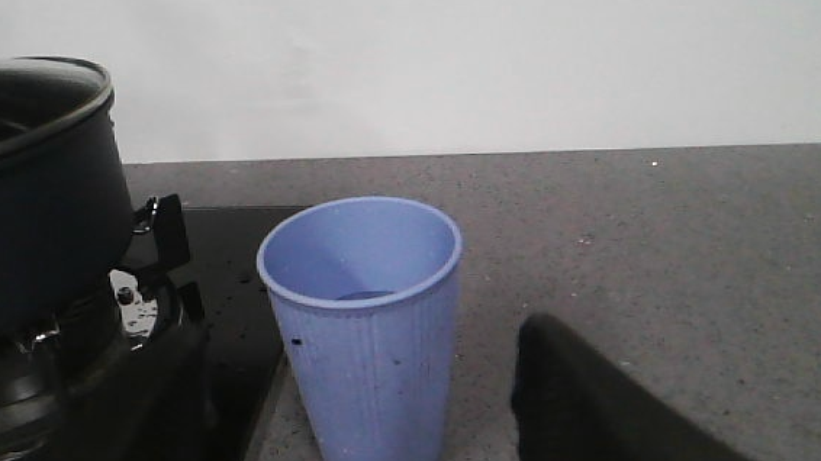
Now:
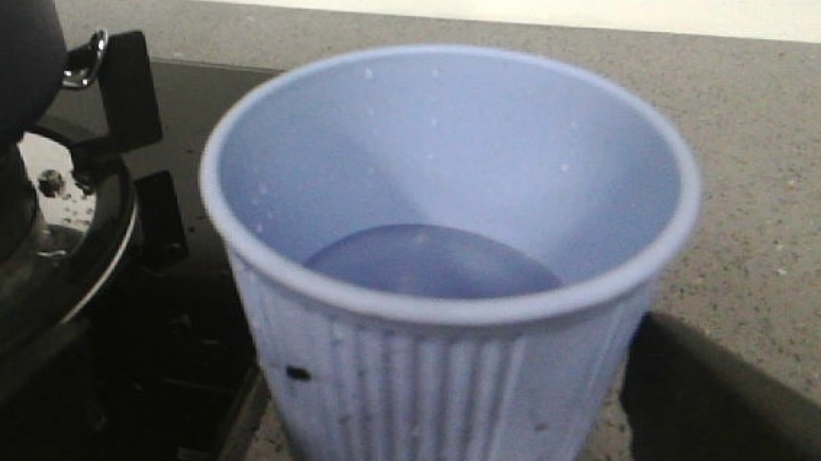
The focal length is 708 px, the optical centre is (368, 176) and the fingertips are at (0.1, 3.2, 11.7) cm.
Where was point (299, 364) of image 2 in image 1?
[297, 337]
